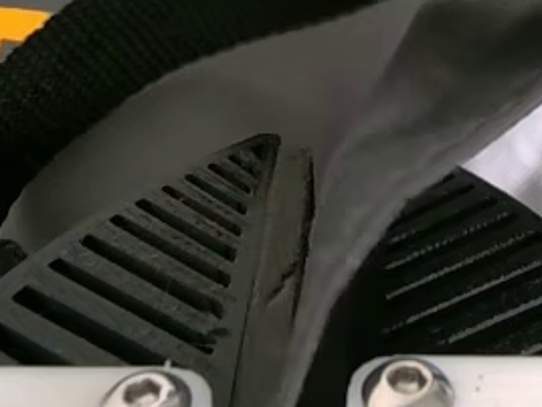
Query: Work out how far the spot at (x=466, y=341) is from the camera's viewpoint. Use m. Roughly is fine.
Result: Estimated at 0.09 meters.
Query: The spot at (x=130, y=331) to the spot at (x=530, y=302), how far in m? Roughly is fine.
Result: roughly 0.04 meters
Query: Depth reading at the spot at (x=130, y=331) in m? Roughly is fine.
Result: Maybe 0.09 meters.
